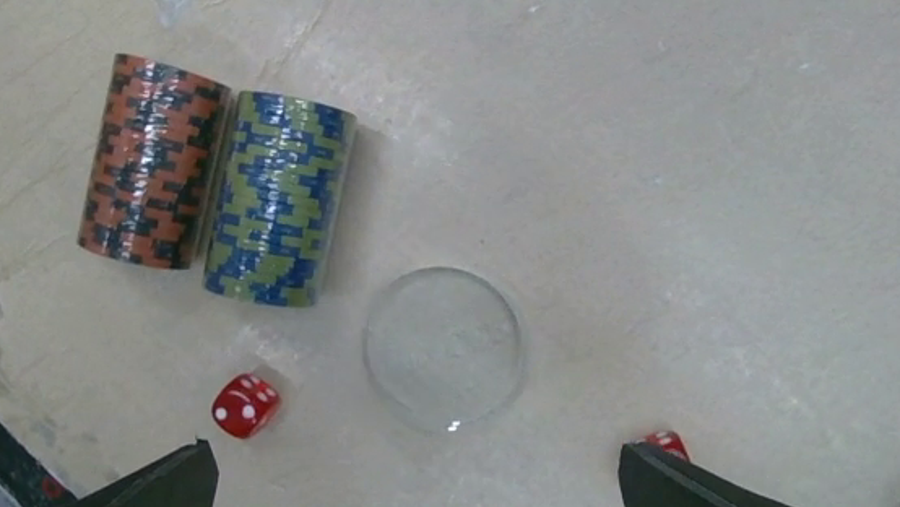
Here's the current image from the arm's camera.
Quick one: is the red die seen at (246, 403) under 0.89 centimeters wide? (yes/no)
no
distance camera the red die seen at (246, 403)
25 centimeters, roughly.
